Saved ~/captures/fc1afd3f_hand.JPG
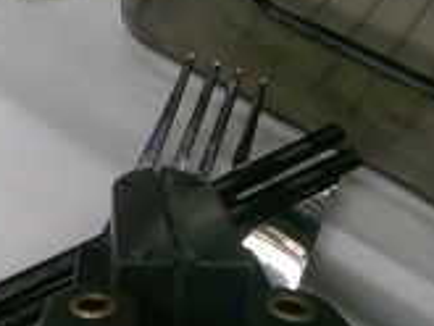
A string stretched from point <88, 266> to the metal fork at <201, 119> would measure sixty millimetres.
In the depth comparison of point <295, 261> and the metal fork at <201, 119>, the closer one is point <295, 261>.
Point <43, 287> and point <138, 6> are sixty-eight millimetres apart.
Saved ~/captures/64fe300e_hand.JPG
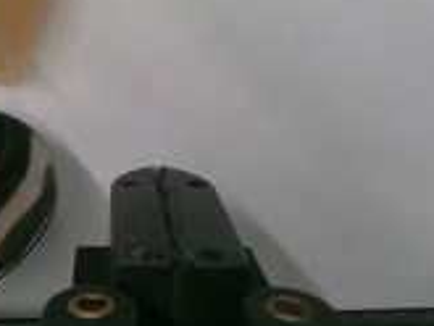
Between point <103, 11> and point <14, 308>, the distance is seventy-two millimetres.
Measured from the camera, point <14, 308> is one hundred two millimetres away.
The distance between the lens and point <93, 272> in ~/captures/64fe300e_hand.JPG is eighty-one millimetres.
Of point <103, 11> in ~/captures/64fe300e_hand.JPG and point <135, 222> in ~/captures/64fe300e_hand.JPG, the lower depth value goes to point <135, 222> in ~/captures/64fe300e_hand.JPG.
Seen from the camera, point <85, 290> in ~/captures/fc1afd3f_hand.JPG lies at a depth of sixty-seven millimetres.
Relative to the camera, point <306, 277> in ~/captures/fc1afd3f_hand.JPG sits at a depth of one hundred sixteen millimetres.
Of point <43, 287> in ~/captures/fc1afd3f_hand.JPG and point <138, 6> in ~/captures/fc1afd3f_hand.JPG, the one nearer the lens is point <43, 287> in ~/captures/fc1afd3f_hand.JPG.
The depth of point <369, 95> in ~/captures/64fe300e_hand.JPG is one hundred twenty-eight millimetres.
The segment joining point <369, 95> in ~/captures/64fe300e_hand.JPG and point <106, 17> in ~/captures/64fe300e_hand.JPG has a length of sixty-one millimetres.
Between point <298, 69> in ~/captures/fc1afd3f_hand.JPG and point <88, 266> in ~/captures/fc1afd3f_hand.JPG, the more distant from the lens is point <298, 69> in ~/captures/fc1afd3f_hand.JPG.
